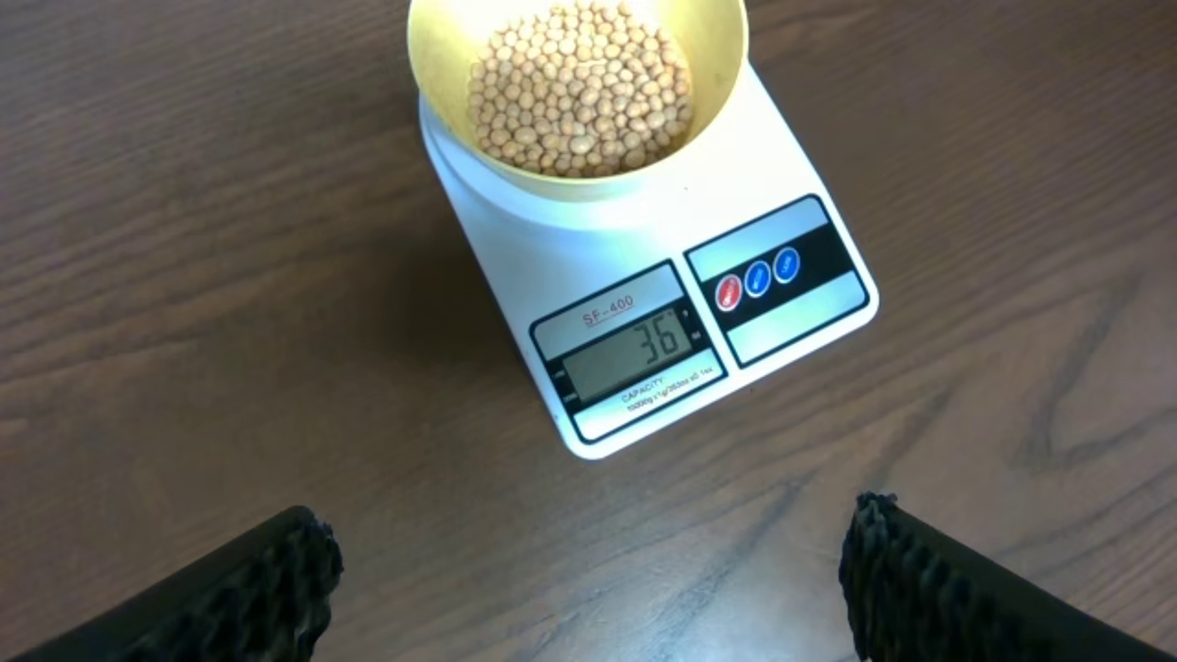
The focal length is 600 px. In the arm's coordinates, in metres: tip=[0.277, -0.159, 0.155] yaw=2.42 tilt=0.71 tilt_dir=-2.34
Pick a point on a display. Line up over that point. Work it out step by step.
Display: pixel (648, 342)
Spot straight below the gripper: (575, 509)
Error right in the image: about 0.028 m
Error up in the image: about 0.068 m
Image right, in the arm's axes = (cos(yaw), sin(yaw)) = (cos(2.42), sin(2.42)) = (-0.751, 0.661)
Image up, in the arm's axes = (-sin(yaw), cos(yaw)) = (-0.661, -0.751)
Move = error right * image right + error up * image up = 0.028 * (-0.751, 0.661) + 0.068 * (-0.661, -0.751) = (-0.066, -0.033) m
Goal = tip + move = (0.277, -0.159) + (-0.066, -0.033) = (0.211, -0.192) m
Distance to move = sqrt((-0.066)^2 + (-0.033)^2) = 0.074 m
Lined up before the move (within 0.02 m)? 0.074 >= 0.02, so no
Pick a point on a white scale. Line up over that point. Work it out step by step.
White scale: pixel (668, 302)
Spot straight below the gripper: (575, 509)
Error right in the image: about 0.037 m
Error up in the image: about 0.085 m
Image right, in the arm's axes = (cos(yaw), sin(yaw)) = (cos(2.42), sin(2.42)) = (-0.751, 0.661)
Image up, in the arm's axes = (-sin(yaw), cos(yaw)) = (-0.661, -0.751)
Move = error right * image right + error up * image up = 0.037 * (-0.751, 0.661) + 0.085 * (-0.661, -0.751) = (-0.084, -0.039) m
Goal = tip + move = (0.277, -0.159) + (-0.084, -0.039) = (0.193, -0.198) m
Distance to move = sqrt((-0.084)^2 + (-0.039)^2) = 0.093 m
Lined up before the move (within 0.02 m)? 0.093 >= 0.02, so no
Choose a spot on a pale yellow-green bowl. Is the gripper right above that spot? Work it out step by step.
Pale yellow-green bowl: pixel (718, 39)
Spot straight below the gripper: (575, 509)
Error right in the image: about 0.050 m
Error up in the image: about 0.172 m
Image right, in the arm's axes = (cos(yaw), sin(yaw)) = (cos(2.42), sin(2.42)) = (-0.751, 0.661)
Image up, in the arm's axes = (-sin(yaw), cos(yaw)) = (-0.661, -0.751)
Move = error right * image right + error up * image up = 0.050 * (-0.751, 0.661) + 0.172 * (-0.661, -0.751) = (-0.151, -0.096) m
Goal = tip + move = (0.277, -0.159) + (-0.151, -0.096) = (0.126, -0.255) m
Distance to move = sqrt((-0.151)^2 + (-0.096)^2) = 0.179 m
Lined up (within 0.02 m)? 0.179 >= 0.02, so no
